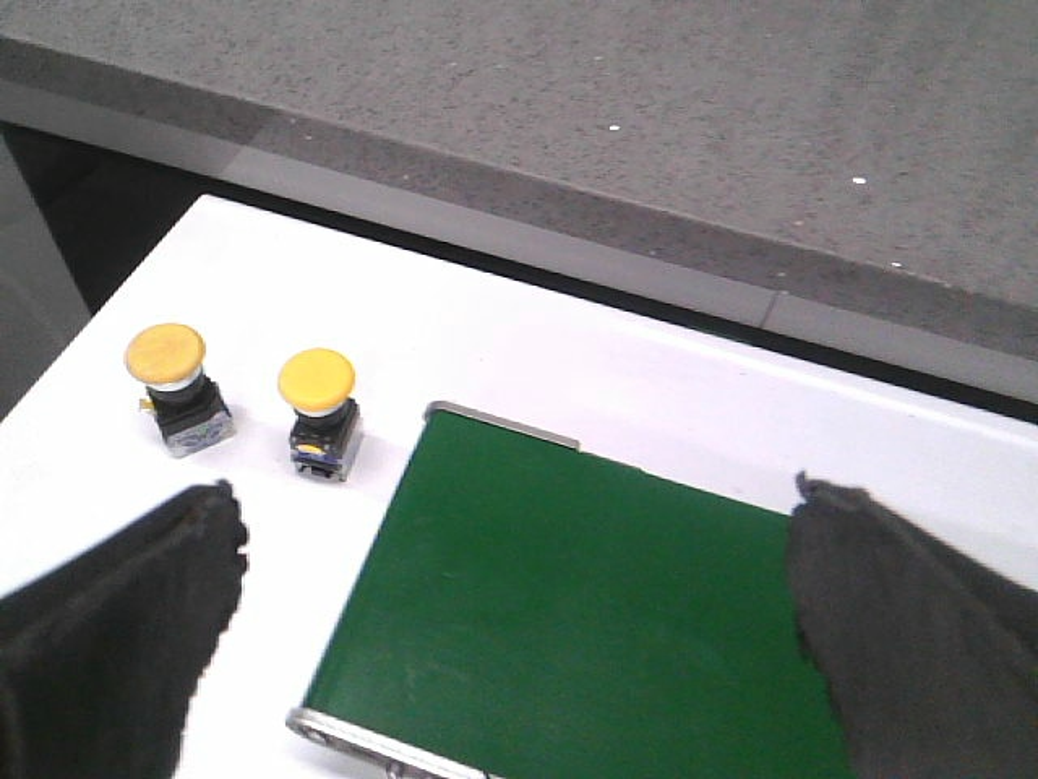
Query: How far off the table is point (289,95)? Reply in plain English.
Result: It's 0.095 meters up.
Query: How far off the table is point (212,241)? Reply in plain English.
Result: It's 0.000 meters up.
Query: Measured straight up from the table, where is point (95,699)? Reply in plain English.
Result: Its height is 0.317 meters.
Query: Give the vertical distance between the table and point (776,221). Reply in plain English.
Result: Its height is 0.096 meters.
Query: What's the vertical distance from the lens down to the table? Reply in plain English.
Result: The camera is at 0.394 meters.
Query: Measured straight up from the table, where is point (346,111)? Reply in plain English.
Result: Its height is 0.095 meters.
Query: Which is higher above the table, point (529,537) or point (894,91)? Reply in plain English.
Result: It's point (894,91).
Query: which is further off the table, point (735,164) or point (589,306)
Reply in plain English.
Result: Point (735,164) is higher.
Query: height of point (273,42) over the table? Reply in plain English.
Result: It's 0.095 meters up.
